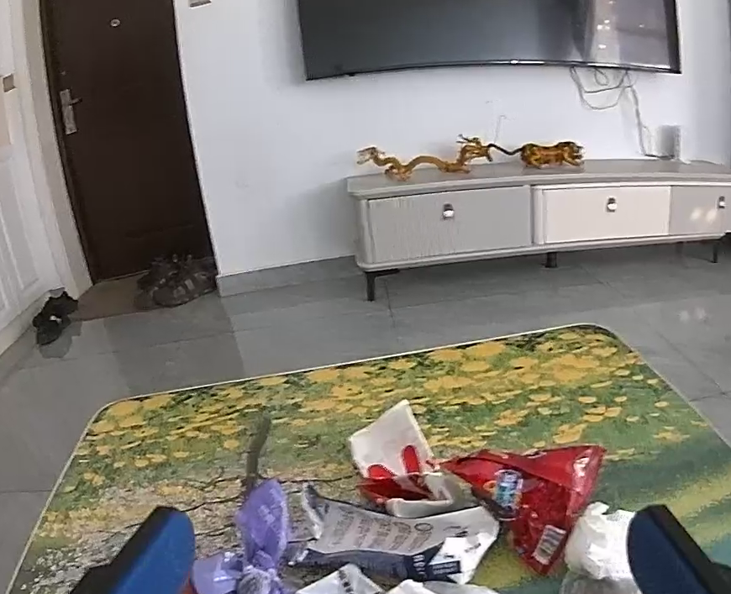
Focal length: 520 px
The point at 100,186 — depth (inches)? 100.0
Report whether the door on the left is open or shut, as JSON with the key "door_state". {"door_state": "shut"}
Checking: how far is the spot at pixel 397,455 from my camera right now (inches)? 15.1
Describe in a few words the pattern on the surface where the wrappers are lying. Yellow flowers among greenery
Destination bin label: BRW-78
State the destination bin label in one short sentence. The destination bin label is BRW-78.
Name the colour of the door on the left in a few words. Dark brown
